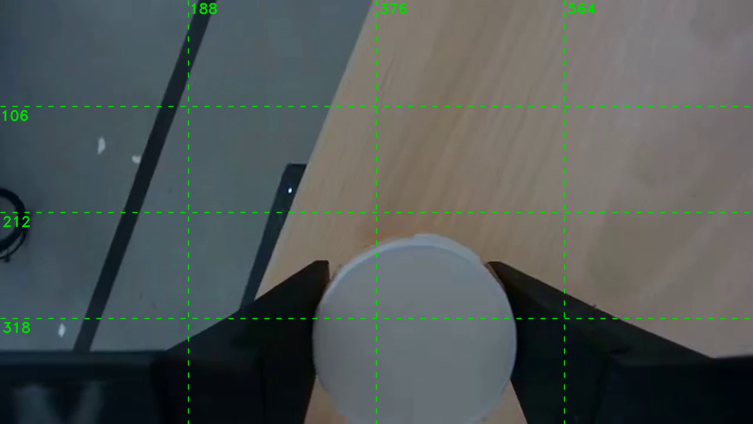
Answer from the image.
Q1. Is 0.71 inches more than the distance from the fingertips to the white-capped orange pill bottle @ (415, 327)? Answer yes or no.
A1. no

